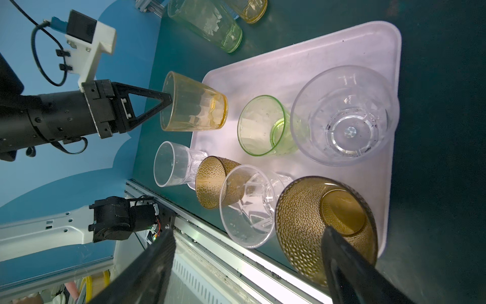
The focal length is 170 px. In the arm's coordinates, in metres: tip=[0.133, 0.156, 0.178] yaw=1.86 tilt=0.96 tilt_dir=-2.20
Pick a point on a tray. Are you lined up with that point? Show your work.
Tray: at (276, 73)
Where the gripper would land if lowered vertically: (327, 207)
Gap right in the picture ≈ -0.063 m
Gap up in the picture ≈ 0.209 m
Picture right, in the arm's axes = (cos(yaw), sin(yaw)) = (cos(1.86), sin(1.86)) = (-0.285, 0.958)
Picture up, in the arm's axes = (-sin(yaw), cos(yaw)) = (-0.958, -0.285)
Move = gap right × picture right + gap up × picture up = -0.063 × (-0.285, 0.958) + 0.209 × (-0.958, -0.285) = (-0.182, -0.120) m
Target = tip + move = (0.133, 0.156) + (-0.182, -0.120) = (-0.049, 0.036) m
Distance to move = √((-0.182)² + (-0.120)²) = 0.218 m
Lined up (within 0.02 m)? 0.218 ≥ 0.02, so no
